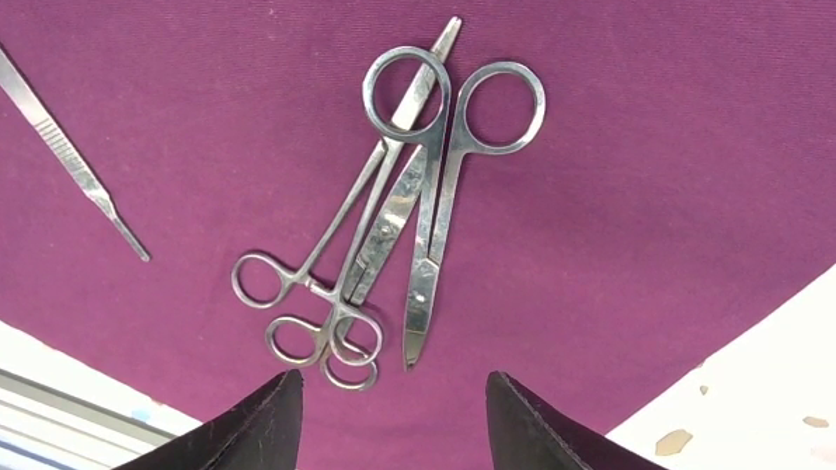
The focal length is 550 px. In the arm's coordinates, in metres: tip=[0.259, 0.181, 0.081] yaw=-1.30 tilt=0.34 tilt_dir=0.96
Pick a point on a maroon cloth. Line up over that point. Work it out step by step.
Maroon cloth: pixel (665, 209)
Going straight down, the gripper lands at: (435, 258)
Gap right in the picture ~ 0.074 m
Gap up in the picture ~ 0.026 m
Picture right, in the arm's axes = (cos(yaw), sin(yaw)) = (cos(-1.30), sin(-1.30)) = (0.267, -0.964)
Picture up, in the arm's axes = (-sin(yaw), cos(yaw)) = (0.964, 0.267)
Move = gap right * picture right + gap up * picture up = 0.074 * (0.267, -0.964) + 0.026 * (0.964, 0.267) = (0.045, -0.064) m
New position = tip + move = (0.259, 0.181) + (0.045, -0.064) = (0.304, 0.117) m
Distance to move = sqrt(0.045**2 + (-0.064)**2) = 0.078 m
Already lined up (within 0.02 m)? 0.078 >= 0.02, so no
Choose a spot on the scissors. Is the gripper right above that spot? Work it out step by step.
Scissors: pixel (328, 336)
Going straight down, the gripper lands at: (435, 258)
Gap right in the picture ~ -0.046 m
Gap up in the picture ~ -0.045 m
Picture right, in the arm's axes = (cos(yaw), sin(yaw)) = (cos(-1.30), sin(-1.30)) = (0.267, -0.964)
Picture up, in the arm's axes = (-sin(yaw), cos(yaw)) = (0.964, 0.267)
Move = gap right * picture right + gap up * picture up = -0.046 * (0.267, -0.964) + (-0.045) * (0.964, 0.267) = (-0.056, 0.032) m
New position = tip + move = (0.259, 0.181) + (-0.056, 0.032) = (0.203, 0.213) m
Distance to move = sqrt((-0.056)**2 + 0.032**2) = 0.064 m
Lined up (within 0.02 m)? 0.064 >= 0.02, so no
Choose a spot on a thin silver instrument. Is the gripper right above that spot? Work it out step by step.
Thin silver instrument: pixel (30, 110)
Going straight down, the gripper lands at: (435, 258)
Gap right in the picture ~ -0.157 m
Gap up in the picture ~ 0.045 m
Picture right, in the arm's axes = (cos(yaw), sin(yaw)) = (cos(-1.30), sin(-1.30)) = (0.267, -0.964)
Picture up, in the arm's axes = (-sin(yaw), cos(yaw)) = (0.964, 0.267)
Move = gap right * picture right + gap up * picture up = -0.157 * (0.267, -0.964) + 0.045 * (0.964, 0.267) = (0.001, 0.163) m
New position = tip + move = (0.259, 0.181) + (0.001, 0.163) = (0.260, 0.344) m
Distance to move = sqrt(0.001**2 + 0.163**2) = 0.163 m
Lined up (within 0.02 m)? 0.163 >= 0.02, so no
